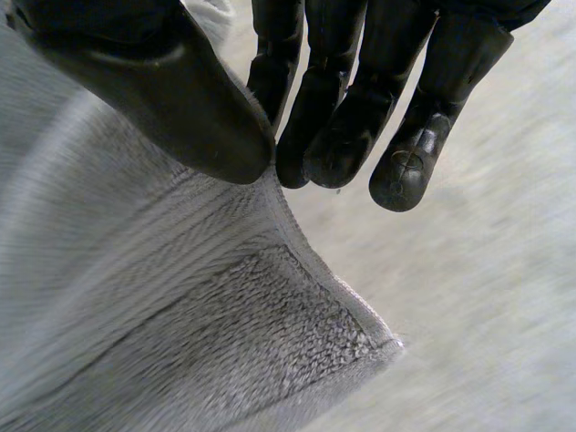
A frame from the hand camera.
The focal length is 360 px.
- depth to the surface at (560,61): 534 millimeters
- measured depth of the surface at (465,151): 540 millimeters
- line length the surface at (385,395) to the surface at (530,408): 193 millimeters
